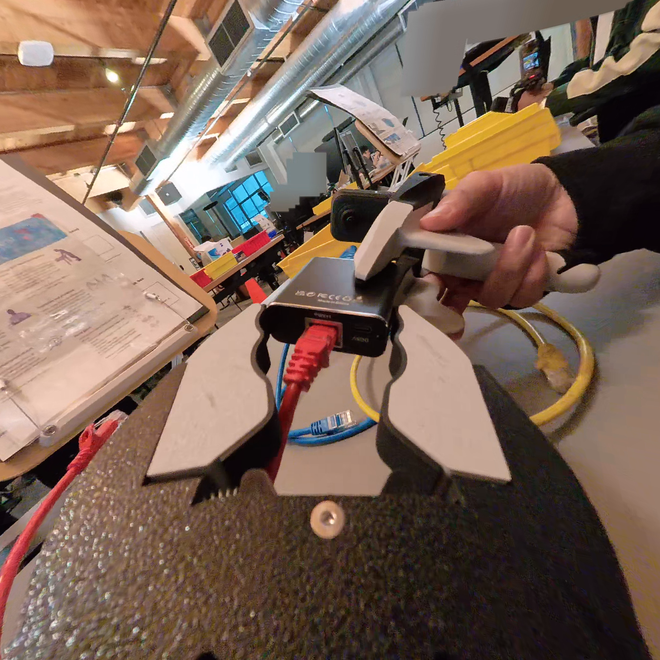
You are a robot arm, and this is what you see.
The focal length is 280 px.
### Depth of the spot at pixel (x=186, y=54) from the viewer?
349.6 cm, roughly.

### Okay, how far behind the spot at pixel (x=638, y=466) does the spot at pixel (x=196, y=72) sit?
Something like 409.3 cm.

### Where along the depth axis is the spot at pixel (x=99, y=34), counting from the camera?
Depth: 276.1 cm.

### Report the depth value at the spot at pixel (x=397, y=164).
The spot at pixel (x=397, y=164) sits about 107.7 cm away.

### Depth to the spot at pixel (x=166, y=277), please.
Roughly 46.8 cm from the viewpoint.

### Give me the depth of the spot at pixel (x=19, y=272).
Looks like 38.1 cm.

